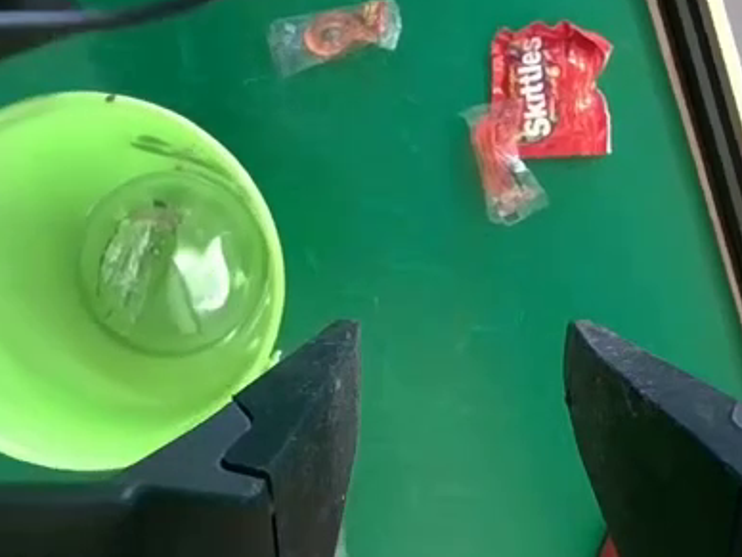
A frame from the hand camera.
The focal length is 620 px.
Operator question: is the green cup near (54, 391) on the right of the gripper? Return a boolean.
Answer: false
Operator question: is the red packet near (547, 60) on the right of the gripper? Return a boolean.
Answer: true
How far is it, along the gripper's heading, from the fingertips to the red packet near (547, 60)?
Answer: Ignoring sideways offset, the red packet near (547, 60) is ahead of the fingertips along the approach axis by 11.0 in.
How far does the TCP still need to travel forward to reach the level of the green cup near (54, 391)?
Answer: Only counting the approach direction, the green cup near (54, 391) is forward of the fingertip plane by 5.8 in.
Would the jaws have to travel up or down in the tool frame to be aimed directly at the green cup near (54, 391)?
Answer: To aim directly at the green cup near (54, 391), the end effector must shift, in its own frame, down.
